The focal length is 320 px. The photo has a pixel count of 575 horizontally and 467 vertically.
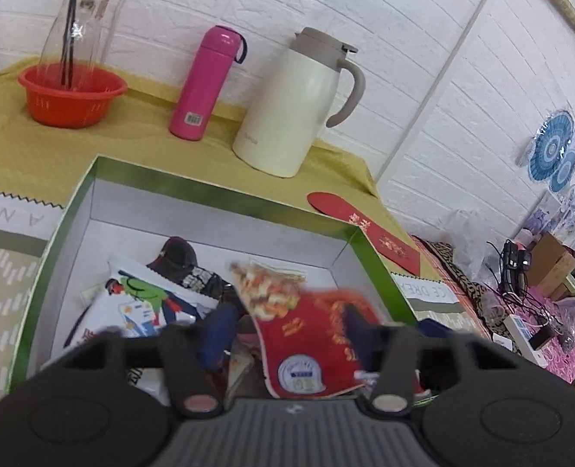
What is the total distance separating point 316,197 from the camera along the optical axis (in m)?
0.549

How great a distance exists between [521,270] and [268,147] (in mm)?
1040

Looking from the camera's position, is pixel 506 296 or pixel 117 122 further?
pixel 506 296

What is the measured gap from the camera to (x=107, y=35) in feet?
1.370

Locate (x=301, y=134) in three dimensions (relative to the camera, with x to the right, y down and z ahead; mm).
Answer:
(23, -165, 522)

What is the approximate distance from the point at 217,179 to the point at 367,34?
0.416 m

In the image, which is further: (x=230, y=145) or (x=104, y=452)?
(x=230, y=145)

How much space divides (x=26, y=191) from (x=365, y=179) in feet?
2.083

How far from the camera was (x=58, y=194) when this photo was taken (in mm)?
263

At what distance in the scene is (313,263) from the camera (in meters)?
0.364

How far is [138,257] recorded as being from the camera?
0.851 feet

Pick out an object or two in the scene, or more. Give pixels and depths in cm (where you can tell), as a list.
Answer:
- open green box (217, 194): 28.1 cm
- red nut bag (312, 346)

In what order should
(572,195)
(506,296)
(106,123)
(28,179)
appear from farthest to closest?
(572,195), (506,296), (106,123), (28,179)

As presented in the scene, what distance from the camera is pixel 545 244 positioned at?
1.120 meters

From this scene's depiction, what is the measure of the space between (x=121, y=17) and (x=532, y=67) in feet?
3.408

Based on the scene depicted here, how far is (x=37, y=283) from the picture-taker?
124mm

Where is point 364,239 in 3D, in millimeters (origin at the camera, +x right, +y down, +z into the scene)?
(82, 6, 338)

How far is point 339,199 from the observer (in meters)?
0.582
